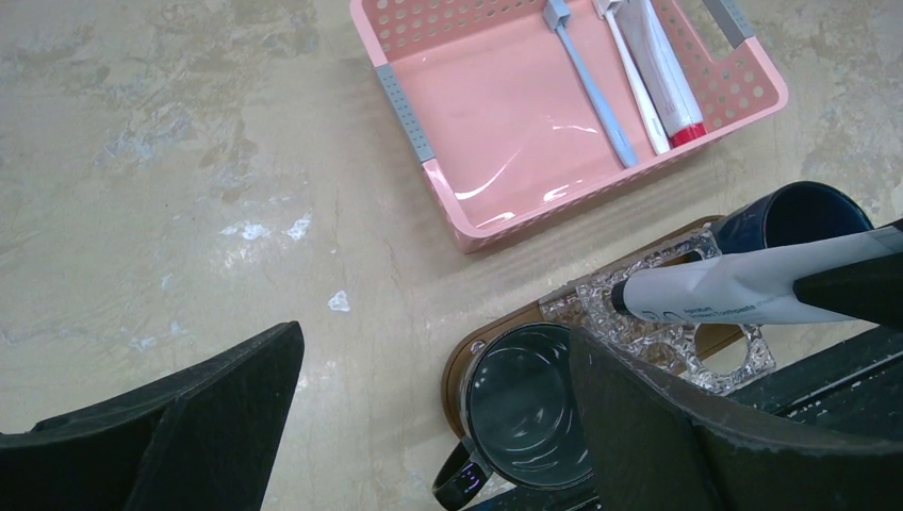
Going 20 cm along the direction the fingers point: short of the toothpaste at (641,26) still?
yes
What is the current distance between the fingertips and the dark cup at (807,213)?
roughly 32.2 cm
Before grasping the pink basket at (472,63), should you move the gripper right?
yes
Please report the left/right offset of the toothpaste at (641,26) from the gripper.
right 17.8 cm
